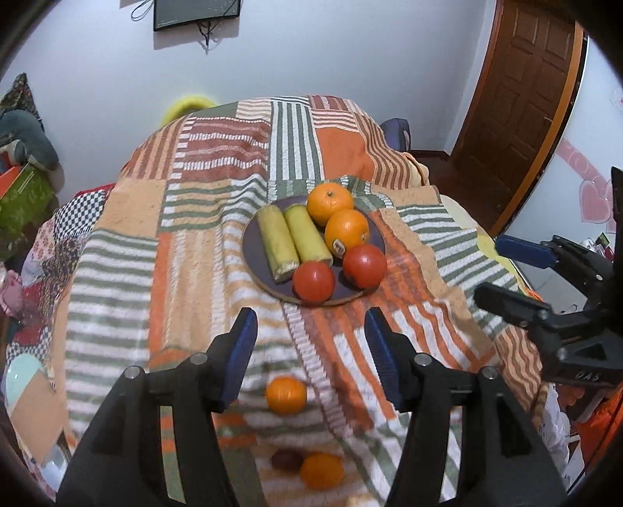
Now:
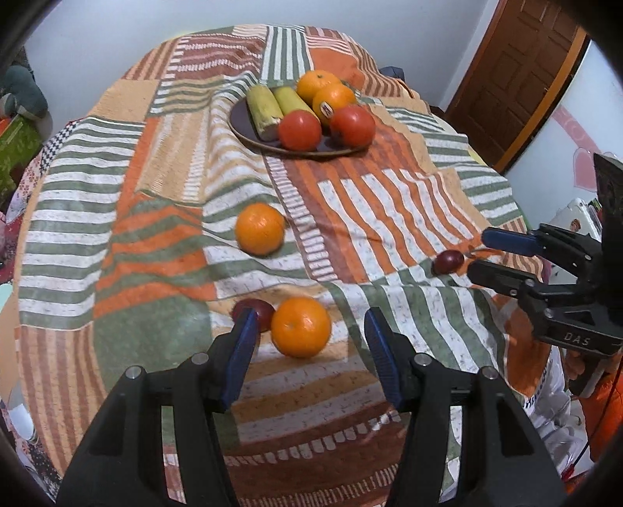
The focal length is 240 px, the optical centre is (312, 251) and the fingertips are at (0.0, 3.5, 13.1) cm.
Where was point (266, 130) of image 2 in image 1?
[281, 276]
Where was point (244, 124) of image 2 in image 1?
[259, 263]
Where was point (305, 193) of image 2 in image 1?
[322, 351]
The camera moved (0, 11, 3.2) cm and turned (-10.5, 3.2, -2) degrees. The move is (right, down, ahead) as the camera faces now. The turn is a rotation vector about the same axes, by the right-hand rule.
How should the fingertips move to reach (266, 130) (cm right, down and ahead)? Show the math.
Match in image 1: (281, 276)
Lens distortion: too large to triangulate
Depth: about 23.3 cm
Right of the camera: about -5.0 cm
Down from the camera: about -13.1 cm
Offset = (right, down, depth) - fingertips = (-5.0, -13.1, 23.3) - (0.0, 3.5, 13.1) = (-5.0, -16.6, 10.2) cm
Is that point where the fingertips would close? no
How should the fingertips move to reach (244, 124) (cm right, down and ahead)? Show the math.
Match in image 1: (259, 263)
Lens distortion: too large to triangulate
Depth: about 25.2 cm
Right of the camera: about -8.1 cm
Down from the camera: about -15.3 cm
Offset = (right, down, depth) - fingertips = (-8.1, -15.3, 25.2) - (0.0, 3.5, 13.1) = (-8.1, -18.8, 12.1) cm
Is that point where the fingertips would close? no
